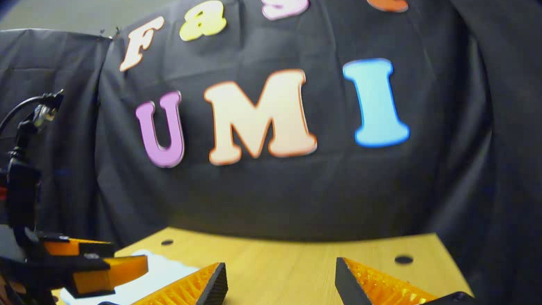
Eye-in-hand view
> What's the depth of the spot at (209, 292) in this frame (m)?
0.098 meters.
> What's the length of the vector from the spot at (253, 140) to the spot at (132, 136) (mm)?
621 millimeters.
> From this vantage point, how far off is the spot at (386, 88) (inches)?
24.6 inches.
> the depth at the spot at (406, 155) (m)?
0.608 meters.
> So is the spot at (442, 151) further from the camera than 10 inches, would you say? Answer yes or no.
Yes.
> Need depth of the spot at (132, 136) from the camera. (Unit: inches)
35.9 inches.
